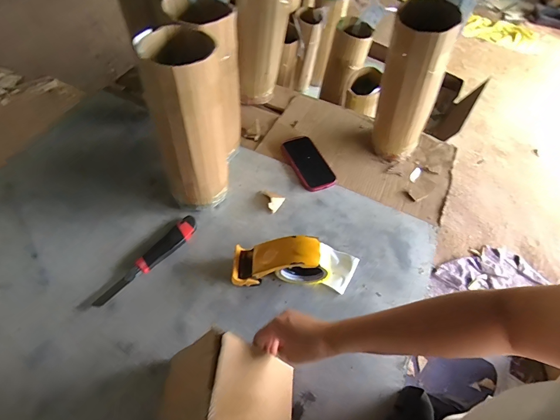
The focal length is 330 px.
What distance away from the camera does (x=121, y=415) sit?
0.484 meters

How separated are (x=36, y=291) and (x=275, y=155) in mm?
536

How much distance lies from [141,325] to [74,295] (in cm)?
13.9

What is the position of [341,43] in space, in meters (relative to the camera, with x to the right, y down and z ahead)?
(0.195, -0.529, 1.036)

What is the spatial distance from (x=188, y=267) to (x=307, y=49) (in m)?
0.978

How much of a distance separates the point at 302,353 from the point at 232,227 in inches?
12.96

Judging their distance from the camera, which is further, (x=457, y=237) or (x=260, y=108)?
(x=457, y=237)

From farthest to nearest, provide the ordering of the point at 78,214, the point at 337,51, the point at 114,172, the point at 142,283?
the point at 337,51 → the point at 114,172 → the point at 78,214 → the point at 142,283

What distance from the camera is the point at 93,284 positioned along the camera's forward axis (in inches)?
23.14

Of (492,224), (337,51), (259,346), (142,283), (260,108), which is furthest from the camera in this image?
(492,224)

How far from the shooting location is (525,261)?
4.767 feet

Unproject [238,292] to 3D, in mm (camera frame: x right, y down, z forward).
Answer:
(-76, 149, 587)

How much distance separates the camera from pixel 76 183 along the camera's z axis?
73.3cm

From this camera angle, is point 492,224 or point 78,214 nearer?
point 78,214

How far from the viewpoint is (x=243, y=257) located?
61.0 centimetres

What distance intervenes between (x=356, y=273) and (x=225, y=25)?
1.563ft

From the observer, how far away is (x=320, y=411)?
1.617 ft

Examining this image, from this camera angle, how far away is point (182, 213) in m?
0.664

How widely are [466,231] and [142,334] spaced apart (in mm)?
1526

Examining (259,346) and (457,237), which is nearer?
(259,346)

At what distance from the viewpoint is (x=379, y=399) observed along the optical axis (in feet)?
1.658

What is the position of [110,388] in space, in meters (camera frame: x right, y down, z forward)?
(-0.262, 0.274, 0.502)

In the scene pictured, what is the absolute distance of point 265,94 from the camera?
853mm
